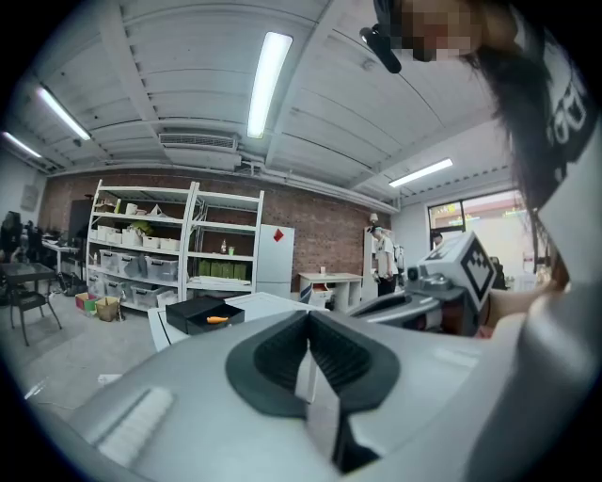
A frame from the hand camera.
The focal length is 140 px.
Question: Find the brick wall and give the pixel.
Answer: 324,248

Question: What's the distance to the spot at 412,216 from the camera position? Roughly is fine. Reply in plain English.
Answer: The distance between the lens and the spot at 412,216 is 3.5 m.

